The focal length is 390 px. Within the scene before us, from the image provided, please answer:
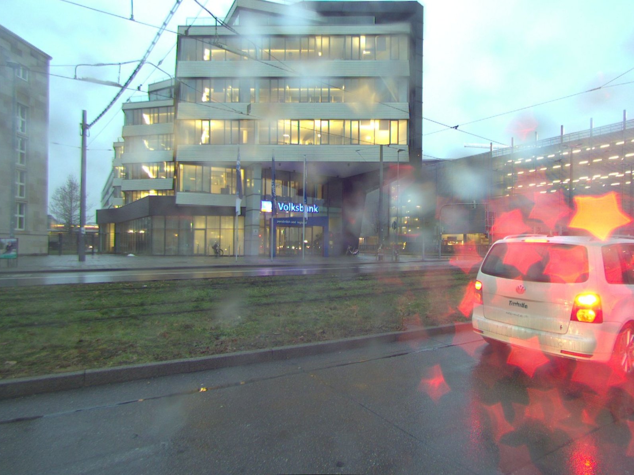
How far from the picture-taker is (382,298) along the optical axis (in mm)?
9139

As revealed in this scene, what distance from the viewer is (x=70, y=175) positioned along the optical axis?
73.5m

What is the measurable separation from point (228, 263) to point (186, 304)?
12710mm

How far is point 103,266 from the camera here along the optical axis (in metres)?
17.4

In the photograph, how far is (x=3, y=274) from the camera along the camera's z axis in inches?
680

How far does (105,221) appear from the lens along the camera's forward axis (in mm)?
53381

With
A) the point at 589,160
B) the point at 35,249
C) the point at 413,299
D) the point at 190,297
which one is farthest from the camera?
the point at 589,160

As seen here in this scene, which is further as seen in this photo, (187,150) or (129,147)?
(129,147)

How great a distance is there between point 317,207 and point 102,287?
31920 mm

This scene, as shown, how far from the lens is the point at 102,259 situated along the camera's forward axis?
68.6 feet

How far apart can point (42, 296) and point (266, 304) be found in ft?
17.4

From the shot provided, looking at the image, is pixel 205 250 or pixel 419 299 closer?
pixel 419 299

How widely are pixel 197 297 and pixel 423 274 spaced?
31.8 feet

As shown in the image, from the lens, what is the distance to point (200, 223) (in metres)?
38.3

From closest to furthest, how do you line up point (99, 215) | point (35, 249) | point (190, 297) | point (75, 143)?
point (190, 297) < point (75, 143) < point (35, 249) < point (99, 215)

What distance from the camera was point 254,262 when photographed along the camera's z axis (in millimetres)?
21585

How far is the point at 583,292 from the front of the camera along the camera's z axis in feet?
14.0

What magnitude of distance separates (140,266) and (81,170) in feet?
33.0

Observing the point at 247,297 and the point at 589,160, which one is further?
the point at 589,160

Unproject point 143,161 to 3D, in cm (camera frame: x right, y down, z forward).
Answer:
(-2451, -1030, 5534)

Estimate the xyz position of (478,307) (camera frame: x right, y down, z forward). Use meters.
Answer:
(2.11, 0.87, 5.06)

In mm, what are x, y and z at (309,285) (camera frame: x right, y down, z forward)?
(-223, 1395, 11744)

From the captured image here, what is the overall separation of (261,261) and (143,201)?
22455 millimetres
